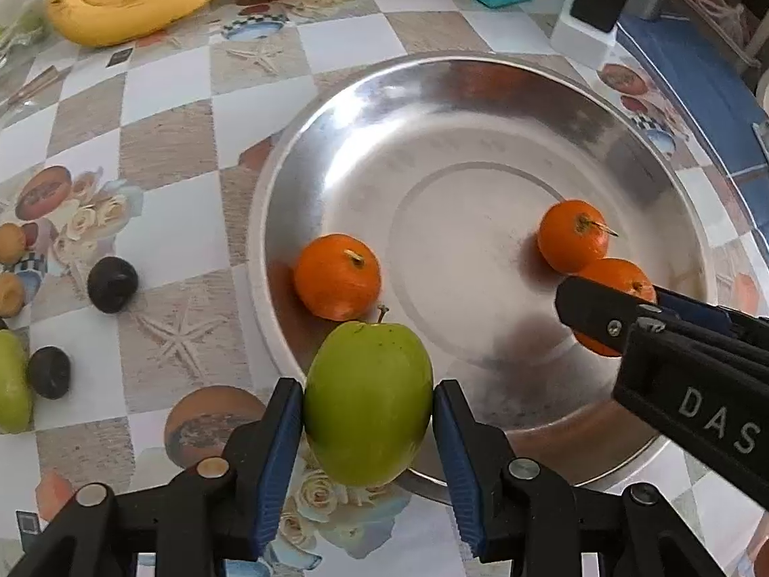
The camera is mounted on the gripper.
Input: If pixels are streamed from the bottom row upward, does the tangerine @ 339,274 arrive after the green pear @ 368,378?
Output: yes
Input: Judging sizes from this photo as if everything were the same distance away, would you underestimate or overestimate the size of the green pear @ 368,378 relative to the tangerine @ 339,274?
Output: overestimate
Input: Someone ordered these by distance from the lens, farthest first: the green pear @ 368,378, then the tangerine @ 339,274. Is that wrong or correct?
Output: wrong
